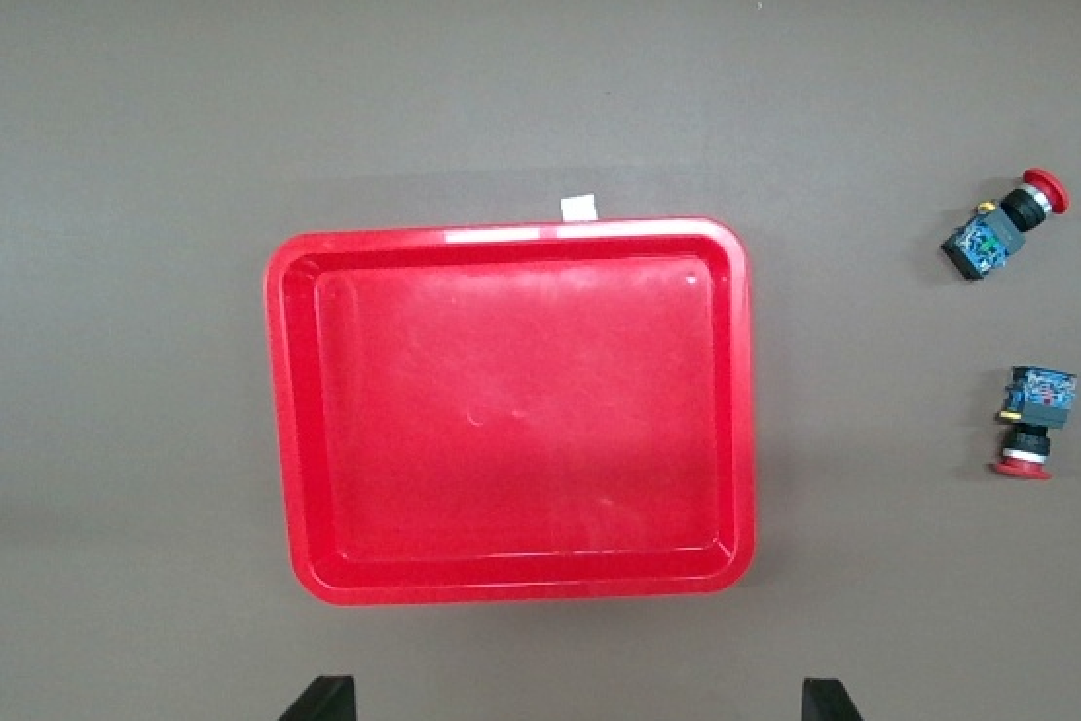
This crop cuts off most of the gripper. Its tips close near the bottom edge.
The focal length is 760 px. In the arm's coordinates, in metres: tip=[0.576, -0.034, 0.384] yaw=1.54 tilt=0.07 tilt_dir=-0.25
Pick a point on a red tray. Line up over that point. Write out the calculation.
Red tray: pixel (517, 402)
Going straight down, the gripper lands at: (623, 412)
Gap right in the image ≈ -0.077 m
Gap up in the image ≈ 0.010 m
Image right, in the arm's axes = (cos(yaw), sin(yaw)) = (cos(1.54), sin(1.54)) = (0.031, 1.000)
Image up, in the arm's axes = (-sin(yaw), cos(yaw)) = (-1.000, 0.031)
Move = gap right * image right + gap up * image up = -0.077 * (0.031, 1.000) + 0.010 * (-1.000, 0.031) = (-0.012, -0.077) m
Target = tip + move = (0.576, -0.034) + (-0.012, -0.077) = (0.564, -0.111) m
Distance to move = sqrt((-0.012)^2 + (-0.077)^2) = 0.078 m
Lined up before the move (within 0.02 m)? 0.078 >= 0.02, so no
